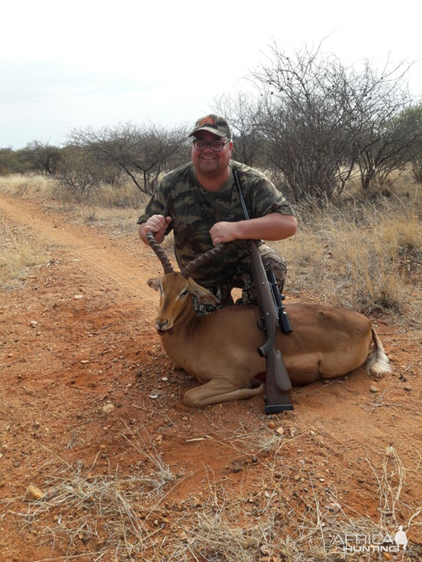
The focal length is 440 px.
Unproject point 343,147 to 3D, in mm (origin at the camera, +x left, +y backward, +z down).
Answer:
(-3242, -10727, -3261)

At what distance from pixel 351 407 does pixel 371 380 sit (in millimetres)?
516

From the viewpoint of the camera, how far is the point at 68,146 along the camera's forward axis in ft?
84.2

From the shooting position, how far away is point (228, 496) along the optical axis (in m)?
2.52

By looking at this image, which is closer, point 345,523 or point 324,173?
point 345,523

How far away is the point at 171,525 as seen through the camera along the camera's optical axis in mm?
2373

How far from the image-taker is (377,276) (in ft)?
17.5

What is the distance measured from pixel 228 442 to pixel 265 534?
33.0 inches

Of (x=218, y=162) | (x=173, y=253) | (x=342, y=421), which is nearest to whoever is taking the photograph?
(x=342, y=421)

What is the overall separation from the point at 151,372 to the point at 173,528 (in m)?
1.90

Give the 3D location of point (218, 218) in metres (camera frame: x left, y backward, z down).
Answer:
(-0.06, -3.89, -0.55)

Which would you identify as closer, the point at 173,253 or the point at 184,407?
the point at 184,407

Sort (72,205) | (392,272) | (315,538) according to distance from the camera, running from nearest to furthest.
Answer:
(315,538) < (392,272) < (72,205)

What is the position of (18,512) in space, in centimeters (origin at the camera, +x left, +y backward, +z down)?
(111, -254, 134)

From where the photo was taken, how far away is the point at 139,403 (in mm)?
3654

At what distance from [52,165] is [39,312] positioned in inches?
1134

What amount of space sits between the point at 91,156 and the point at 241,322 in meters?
17.9

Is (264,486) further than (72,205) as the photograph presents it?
No

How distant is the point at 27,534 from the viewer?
7.84ft

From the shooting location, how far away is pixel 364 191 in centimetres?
1260

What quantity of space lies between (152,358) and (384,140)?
34.9 feet

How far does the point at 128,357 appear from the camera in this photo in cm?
450

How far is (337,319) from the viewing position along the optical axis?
3.89 meters
